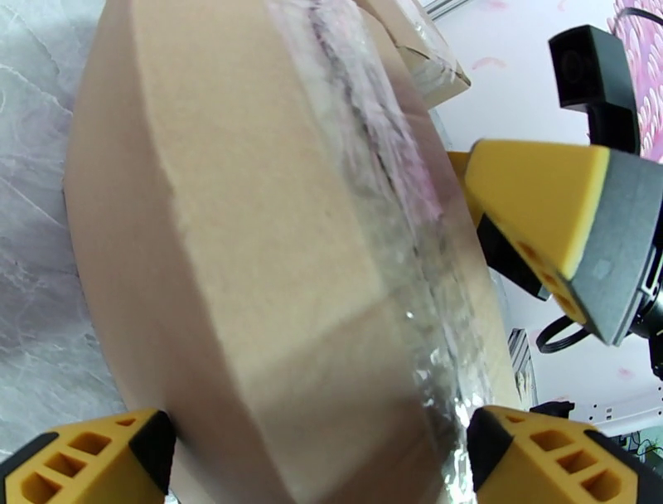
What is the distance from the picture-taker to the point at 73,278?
16.4cm

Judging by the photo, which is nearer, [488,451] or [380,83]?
[488,451]

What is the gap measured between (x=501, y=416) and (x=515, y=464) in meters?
0.02

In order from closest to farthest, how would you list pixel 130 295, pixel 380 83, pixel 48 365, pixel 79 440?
pixel 79 440
pixel 130 295
pixel 380 83
pixel 48 365

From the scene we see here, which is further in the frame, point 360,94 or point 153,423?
point 360,94

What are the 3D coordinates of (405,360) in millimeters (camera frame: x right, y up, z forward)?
(21, -26, 86)

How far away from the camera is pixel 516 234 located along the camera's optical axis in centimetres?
8.5

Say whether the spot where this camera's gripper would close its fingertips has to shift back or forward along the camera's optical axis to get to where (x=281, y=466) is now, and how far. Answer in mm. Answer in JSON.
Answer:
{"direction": "back", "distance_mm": 32}

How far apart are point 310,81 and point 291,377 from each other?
0.248ft

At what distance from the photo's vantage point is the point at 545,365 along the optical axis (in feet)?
2.18

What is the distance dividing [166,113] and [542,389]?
0.91m

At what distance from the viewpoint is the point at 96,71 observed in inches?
3.20

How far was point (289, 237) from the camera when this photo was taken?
0.07 m

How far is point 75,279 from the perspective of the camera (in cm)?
16.5

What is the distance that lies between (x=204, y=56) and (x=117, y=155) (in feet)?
0.11

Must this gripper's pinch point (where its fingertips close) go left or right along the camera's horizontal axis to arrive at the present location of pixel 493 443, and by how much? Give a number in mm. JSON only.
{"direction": "right", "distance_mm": 43}

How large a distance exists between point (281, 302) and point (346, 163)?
0.136 ft

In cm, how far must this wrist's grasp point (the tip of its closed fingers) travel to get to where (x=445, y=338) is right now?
4.4

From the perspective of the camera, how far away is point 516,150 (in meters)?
0.09

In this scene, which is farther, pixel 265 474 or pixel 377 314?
pixel 377 314

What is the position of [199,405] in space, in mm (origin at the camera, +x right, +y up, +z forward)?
(-29, -34, 73)

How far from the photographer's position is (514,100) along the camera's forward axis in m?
0.57

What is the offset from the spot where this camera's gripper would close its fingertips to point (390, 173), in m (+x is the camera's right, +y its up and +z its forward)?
(0.017, 0.074, 0.009)

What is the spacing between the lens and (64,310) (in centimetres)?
15.6

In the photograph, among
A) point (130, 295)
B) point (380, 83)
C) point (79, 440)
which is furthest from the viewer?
point (380, 83)

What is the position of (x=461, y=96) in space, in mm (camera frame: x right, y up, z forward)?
(294, 349, 642)

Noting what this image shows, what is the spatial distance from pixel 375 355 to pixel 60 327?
0.18 m
